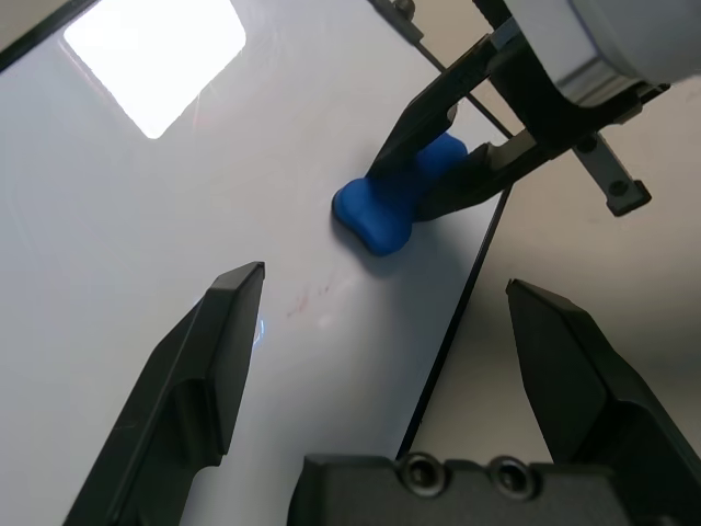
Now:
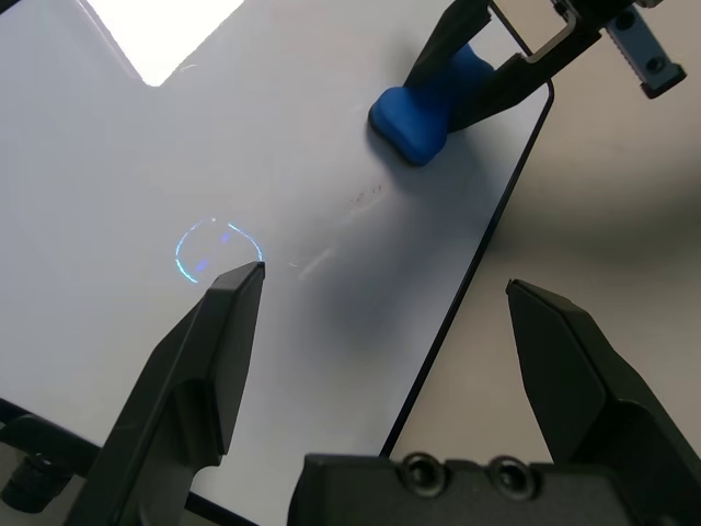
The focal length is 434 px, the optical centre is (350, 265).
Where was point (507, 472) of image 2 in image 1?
on the gripper
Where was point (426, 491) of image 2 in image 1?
on the gripper
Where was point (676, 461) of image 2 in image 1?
on the gripper
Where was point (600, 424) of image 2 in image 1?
on the gripper
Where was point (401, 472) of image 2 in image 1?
on the gripper
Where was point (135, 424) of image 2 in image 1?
on the gripper
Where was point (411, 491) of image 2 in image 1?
on the gripper
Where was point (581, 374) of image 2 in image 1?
on the gripper
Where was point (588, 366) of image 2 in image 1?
on the gripper
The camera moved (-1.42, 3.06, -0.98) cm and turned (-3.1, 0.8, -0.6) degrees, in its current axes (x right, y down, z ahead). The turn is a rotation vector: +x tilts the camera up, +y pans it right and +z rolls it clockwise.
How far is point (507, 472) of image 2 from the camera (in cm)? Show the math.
Same point in image 1: it moves with the camera, so can't triangulate
Depth ~ 6.1 cm
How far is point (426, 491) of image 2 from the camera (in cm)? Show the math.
Same point in image 1: it moves with the camera, so can't triangulate
Depth ~ 5.7 cm
